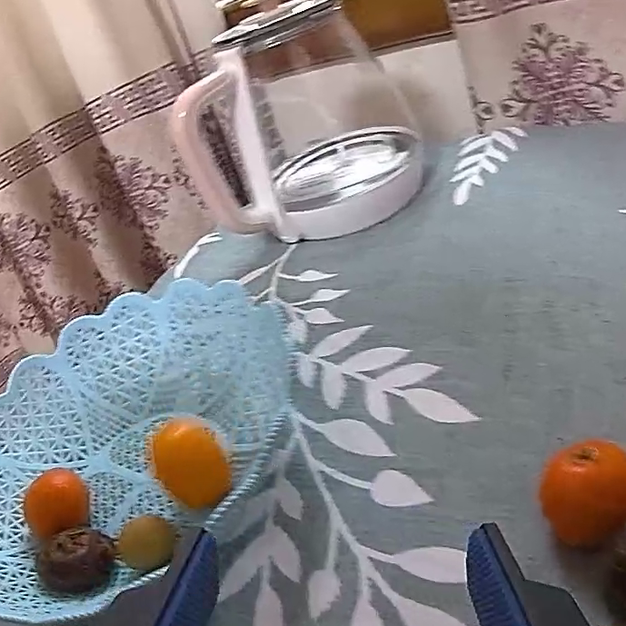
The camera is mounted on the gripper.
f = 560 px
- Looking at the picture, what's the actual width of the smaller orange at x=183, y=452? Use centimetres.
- 4.5 centimetres.
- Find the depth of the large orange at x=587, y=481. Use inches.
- 7.1 inches.
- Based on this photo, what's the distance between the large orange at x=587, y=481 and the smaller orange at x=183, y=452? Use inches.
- 6.8 inches.
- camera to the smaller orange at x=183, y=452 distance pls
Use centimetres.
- 25.0 centimetres.
